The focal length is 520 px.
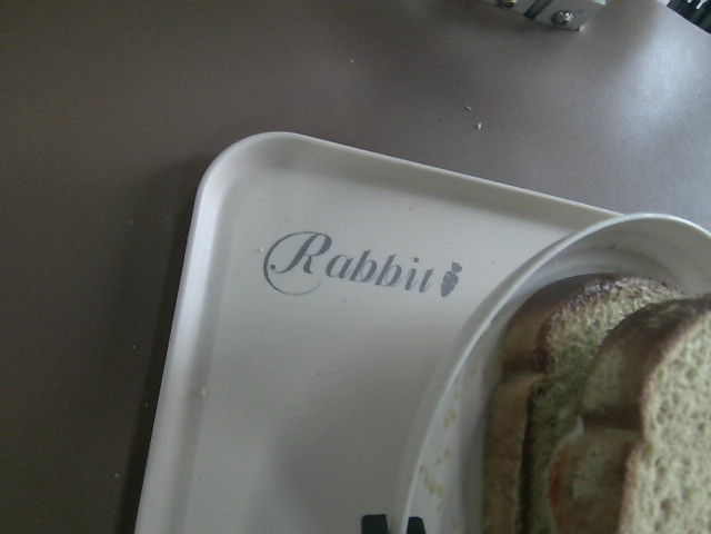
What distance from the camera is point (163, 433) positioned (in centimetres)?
18.8

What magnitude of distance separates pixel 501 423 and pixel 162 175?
156mm

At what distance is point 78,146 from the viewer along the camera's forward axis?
197 mm

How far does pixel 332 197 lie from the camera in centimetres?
22.7

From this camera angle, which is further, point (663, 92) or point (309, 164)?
point (663, 92)

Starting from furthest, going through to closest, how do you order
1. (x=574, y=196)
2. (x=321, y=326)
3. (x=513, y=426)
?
(x=574, y=196), (x=321, y=326), (x=513, y=426)

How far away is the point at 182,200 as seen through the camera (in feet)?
0.678

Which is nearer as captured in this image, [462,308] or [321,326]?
[321,326]

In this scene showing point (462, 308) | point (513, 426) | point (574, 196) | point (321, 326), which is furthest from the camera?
point (574, 196)

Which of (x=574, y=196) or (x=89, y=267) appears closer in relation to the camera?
(x=89, y=267)

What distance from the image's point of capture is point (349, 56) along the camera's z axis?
9.51 inches

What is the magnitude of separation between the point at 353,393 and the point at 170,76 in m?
0.152

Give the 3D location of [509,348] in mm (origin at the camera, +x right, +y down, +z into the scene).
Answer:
(49, 25, 167)

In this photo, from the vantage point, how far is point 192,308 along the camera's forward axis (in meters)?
0.198

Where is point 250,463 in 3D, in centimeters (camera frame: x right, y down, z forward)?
(-4.1, 7.4, 19.9)

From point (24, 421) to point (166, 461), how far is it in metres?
0.049

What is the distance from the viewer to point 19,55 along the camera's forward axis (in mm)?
196

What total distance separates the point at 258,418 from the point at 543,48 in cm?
24.0

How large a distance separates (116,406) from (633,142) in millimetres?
292

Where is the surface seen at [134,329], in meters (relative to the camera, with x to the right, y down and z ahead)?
(-0.083, 0.022, 0.193)

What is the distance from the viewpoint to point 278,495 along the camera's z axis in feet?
0.656

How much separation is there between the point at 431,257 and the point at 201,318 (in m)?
0.105

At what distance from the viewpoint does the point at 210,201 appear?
203mm
